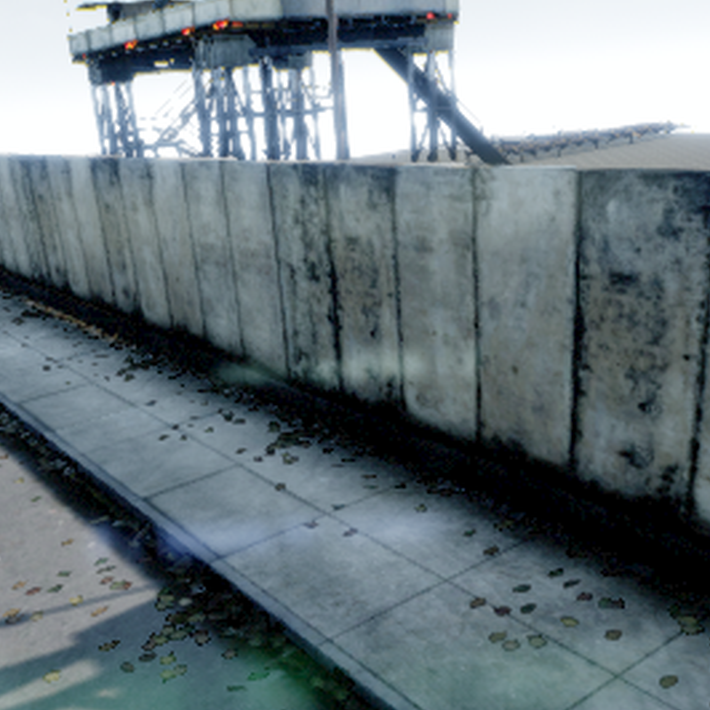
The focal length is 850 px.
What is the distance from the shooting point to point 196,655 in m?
7.16

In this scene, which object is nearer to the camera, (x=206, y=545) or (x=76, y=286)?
(x=206, y=545)

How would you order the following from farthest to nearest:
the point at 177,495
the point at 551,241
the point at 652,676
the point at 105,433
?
1. the point at 105,433
2. the point at 177,495
3. the point at 551,241
4. the point at 652,676

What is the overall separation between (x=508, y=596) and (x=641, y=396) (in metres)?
2.08

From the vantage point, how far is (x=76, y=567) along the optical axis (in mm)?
8741

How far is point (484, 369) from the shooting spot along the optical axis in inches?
352

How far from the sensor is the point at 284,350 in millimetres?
12013

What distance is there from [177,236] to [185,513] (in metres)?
5.83

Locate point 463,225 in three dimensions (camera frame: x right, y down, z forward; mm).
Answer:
(1050, -1241, 8717)

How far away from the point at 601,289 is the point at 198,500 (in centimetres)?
497

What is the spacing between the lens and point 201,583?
8270mm

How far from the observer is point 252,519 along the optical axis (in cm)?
913

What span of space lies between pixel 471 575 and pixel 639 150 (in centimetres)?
4184

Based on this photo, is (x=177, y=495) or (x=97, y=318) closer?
(x=177, y=495)

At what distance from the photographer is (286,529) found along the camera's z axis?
884 centimetres

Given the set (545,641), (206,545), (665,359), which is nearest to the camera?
(545,641)

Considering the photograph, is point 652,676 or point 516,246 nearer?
point 652,676

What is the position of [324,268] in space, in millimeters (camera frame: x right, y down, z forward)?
(-406, -1032, 10775)

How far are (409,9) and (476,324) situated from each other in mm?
24793

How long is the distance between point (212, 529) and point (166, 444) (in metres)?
2.70

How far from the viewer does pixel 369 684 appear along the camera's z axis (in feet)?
20.9

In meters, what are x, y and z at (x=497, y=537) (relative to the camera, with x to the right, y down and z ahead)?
(1.40, 1.84, 8.42)

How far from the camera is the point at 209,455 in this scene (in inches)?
429
